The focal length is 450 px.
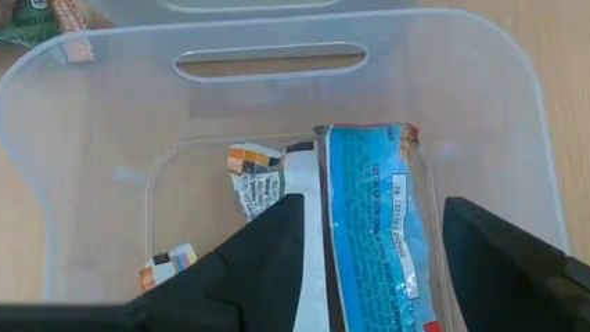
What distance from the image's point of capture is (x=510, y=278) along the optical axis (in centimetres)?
7.3

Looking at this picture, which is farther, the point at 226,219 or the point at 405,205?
the point at 226,219

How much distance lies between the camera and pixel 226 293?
64mm

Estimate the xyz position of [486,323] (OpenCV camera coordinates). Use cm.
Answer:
(3.6, 2.9, 8.2)

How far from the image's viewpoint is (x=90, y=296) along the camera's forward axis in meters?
0.18

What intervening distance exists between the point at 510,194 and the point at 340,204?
75 millimetres

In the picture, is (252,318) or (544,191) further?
(544,191)

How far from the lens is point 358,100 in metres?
0.19

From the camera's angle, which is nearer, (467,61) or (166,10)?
(166,10)

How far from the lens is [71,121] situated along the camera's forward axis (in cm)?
19.8

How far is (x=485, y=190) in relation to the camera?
0.593 ft

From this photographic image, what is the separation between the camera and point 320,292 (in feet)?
0.49

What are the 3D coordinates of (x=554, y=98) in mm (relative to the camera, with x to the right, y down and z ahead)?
(114, -30, 187)

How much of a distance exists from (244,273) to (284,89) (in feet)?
0.44

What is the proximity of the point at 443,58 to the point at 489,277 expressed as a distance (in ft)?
0.44

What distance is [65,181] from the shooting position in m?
0.19

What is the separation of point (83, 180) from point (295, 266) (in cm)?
13.1
